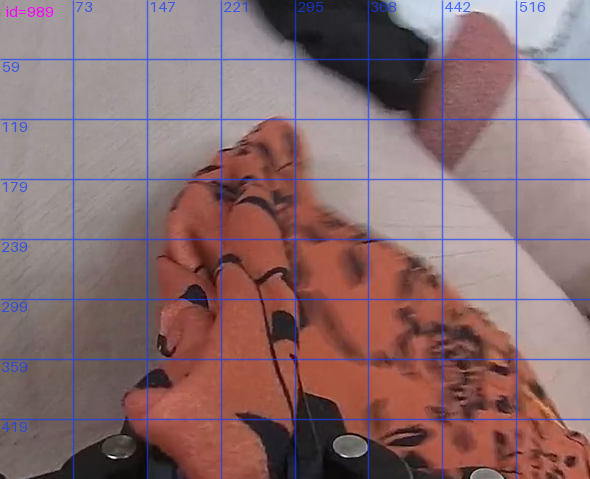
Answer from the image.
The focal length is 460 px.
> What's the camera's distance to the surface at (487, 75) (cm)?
Roughly 59.4 centimeters
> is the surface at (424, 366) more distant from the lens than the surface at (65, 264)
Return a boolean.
True
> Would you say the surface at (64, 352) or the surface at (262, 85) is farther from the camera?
The surface at (262, 85)
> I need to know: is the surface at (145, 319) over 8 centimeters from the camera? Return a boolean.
True
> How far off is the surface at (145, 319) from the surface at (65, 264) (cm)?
Roughly 4.6 centimeters
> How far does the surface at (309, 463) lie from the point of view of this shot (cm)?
Roughly 8.2 centimeters
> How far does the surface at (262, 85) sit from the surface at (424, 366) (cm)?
Roughly 29.3 centimeters
